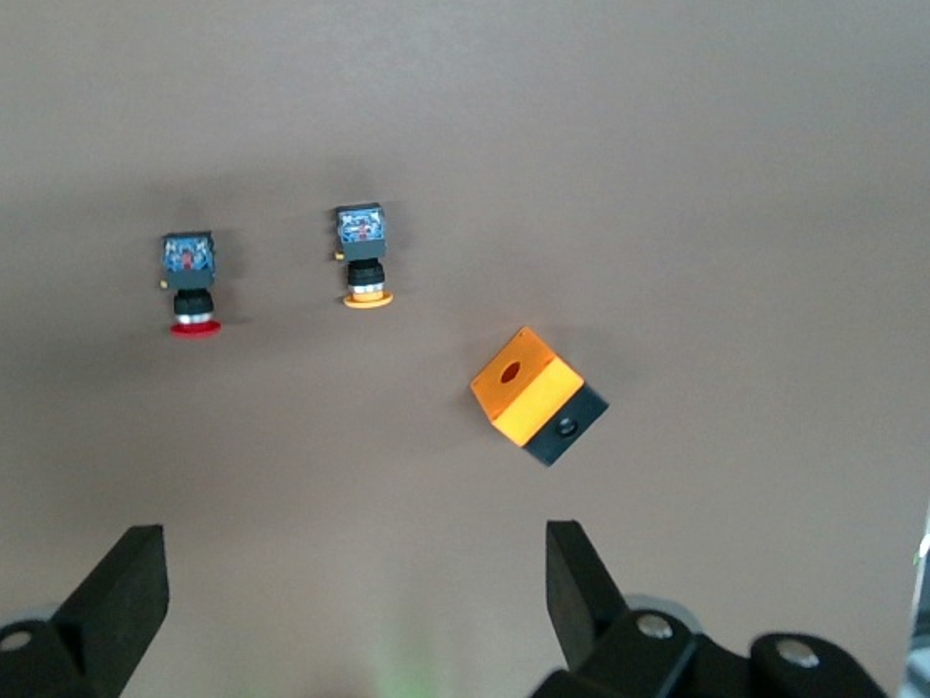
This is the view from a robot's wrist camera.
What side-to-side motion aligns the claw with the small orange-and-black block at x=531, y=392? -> Close to 11.5 centimetres right.
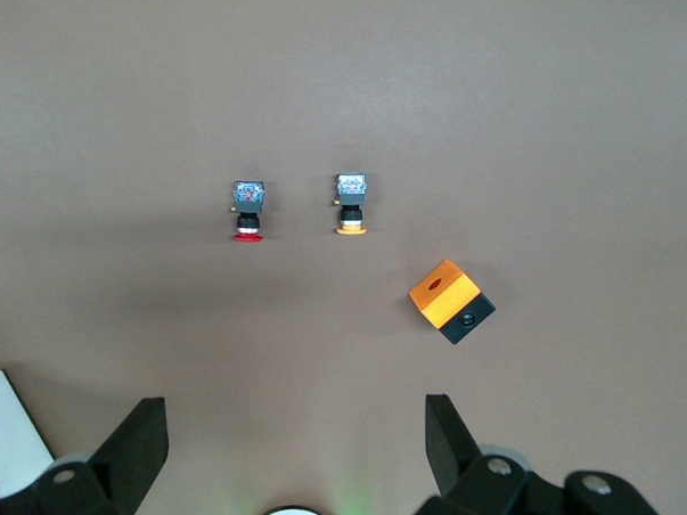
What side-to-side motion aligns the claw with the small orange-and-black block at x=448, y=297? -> Close to 16.6 centimetres right.
